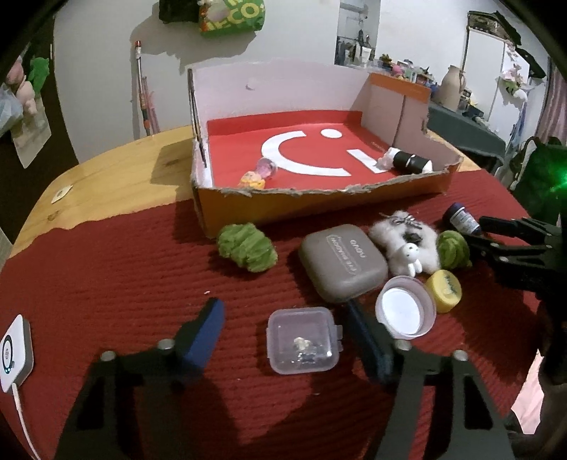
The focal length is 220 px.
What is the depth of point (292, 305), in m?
0.12
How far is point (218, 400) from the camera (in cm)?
8.7
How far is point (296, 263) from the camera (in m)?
0.14
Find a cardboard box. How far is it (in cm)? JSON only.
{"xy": [392, 106], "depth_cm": 24.9}
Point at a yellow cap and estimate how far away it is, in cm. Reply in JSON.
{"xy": [443, 285], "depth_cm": 11.9}
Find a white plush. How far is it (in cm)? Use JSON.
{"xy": [386, 235], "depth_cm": 14.6}
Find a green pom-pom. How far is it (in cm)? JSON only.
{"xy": [245, 245], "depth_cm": 12.1}
